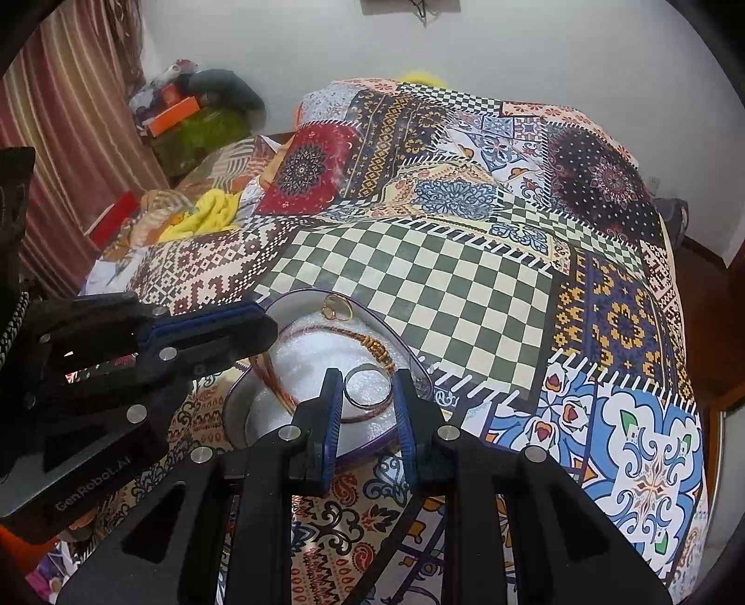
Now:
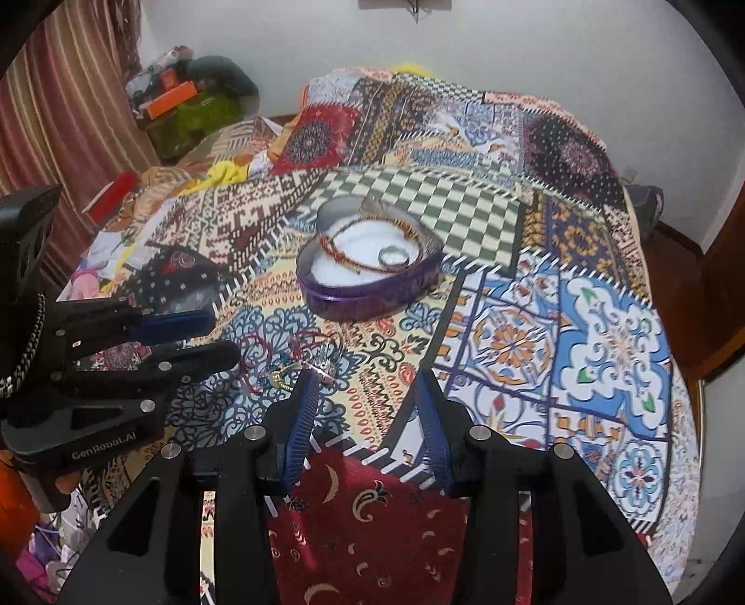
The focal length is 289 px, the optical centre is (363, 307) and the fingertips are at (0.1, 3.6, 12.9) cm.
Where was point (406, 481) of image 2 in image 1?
out of view
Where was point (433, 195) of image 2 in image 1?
[435, 268]
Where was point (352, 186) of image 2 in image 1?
[325, 254]
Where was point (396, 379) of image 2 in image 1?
[349, 564]
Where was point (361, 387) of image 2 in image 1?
[305, 569]
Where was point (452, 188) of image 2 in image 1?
[462, 255]
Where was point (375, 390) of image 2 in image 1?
[320, 574]
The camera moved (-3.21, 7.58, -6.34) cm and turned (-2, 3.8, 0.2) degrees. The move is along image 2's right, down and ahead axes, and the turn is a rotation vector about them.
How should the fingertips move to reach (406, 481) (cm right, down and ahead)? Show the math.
Same point in image 1: out of view, so can't triangulate
Estimated depth ≈ 11.8 cm
Right of the camera ≈ 2.1 cm
Down from the camera ≈ 8.3 cm
Offset = (right, down, depth) - fingertips = (2.1, 8.3, 11.8) - (0.1, 3.6, 12.9) = (2.0, 4.7, -1.1) cm
Would the fingertips close on that exact spot? no
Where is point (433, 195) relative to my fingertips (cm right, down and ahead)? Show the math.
Same point in image 1: (435, 268)
Lens distortion: too large to triangulate
Estimated depth ≈ 26.2 cm
Right of the camera ≈ 6.9 cm
Down from the camera ≈ -11.0 cm
Offset = (right, down, depth) - fingertips = (6.9, -11.0, 26.2) - (0.1, 3.6, 12.9) = (6.8, -14.6, 13.3) cm
Would the fingertips close on that exact spot? no
